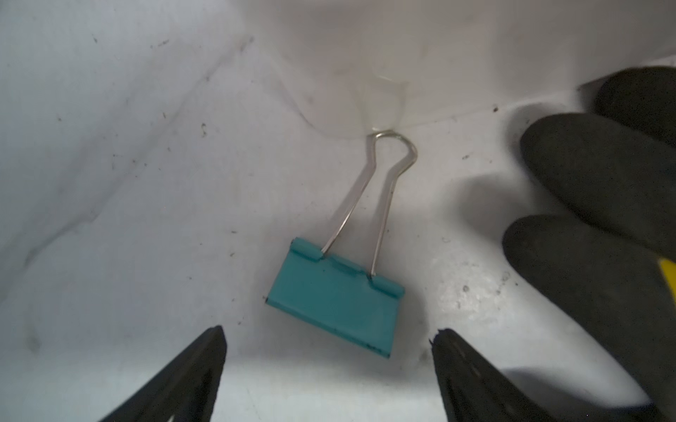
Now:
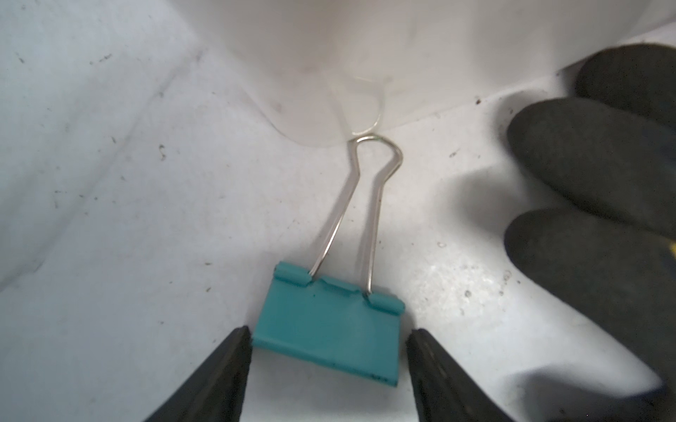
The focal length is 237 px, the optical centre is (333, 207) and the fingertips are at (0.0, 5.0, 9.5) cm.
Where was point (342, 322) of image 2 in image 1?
[347, 297]
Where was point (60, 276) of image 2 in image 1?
[110, 228]
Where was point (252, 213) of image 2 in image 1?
[276, 192]
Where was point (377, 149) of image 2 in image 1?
[394, 146]
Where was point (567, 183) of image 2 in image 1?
[571, 194]
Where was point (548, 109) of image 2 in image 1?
[561, 123]
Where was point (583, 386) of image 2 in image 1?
[569, 390]
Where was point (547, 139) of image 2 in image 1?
[556, 151]
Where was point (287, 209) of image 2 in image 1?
[307, 192]
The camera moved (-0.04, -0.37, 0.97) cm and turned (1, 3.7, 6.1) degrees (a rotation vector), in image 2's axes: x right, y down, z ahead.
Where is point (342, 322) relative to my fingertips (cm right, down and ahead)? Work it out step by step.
Match in image 1: (347, 297)
Lens distortion: small
With the camera's turn undone = (347, 297) rotated by (-1, -3.7, -6.1) degrees = (341, 300)
Shift in y = 300 - 322 = -22 px
Pixels from centre = 300 - 207 = 93 px
Depth = (focal length * move down - pixels from centre * move ahead) / shift = (237 * (-0.37) - 93 * 0.97) / (-22) = (-87.69 - 90.21) / (-22) = -177.9 / (-22) = 8.1 cm
Right of the camera: about 0.3 cm
Down from the camera: about 3.7 cm
From the fingertips = (right, down, depth) - fingertips = (0.3, 3.7, 8.1) - (0.0, 5.0, 9.5) = (0.3, -1.3, -1.4) cm
Between the fingers? no
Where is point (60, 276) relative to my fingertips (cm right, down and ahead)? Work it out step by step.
Match in image 1: (110, 228)
Lens distortion: small
With the camera's turn undone = (110, 228) rotated by (-1, -3.7, -6.1) degrees = (83, 260)
Shift in x = 83 - 60 = 23 px
Pixels from centre = 83 - 333 = -250 px
Depth = (focal length * move right - pixels from centre * move ahead) / shift = (237 * (-0.04) - (-250) * 0.97) / 23 = (-9.48 - (-242.5)) / 23 = 233.02 / 23 = 10.1 cm
Right of the camera: about -11.7 cm
Down from the camera: about 2.8 cm
From the fingertips = (right, down, depth) - fingertips = (-11.7, 2.8, 10.1) - (0.0, 5.0, 9.5) = (-11.7, -2.2, 0.6) cm
Between the fingers? no
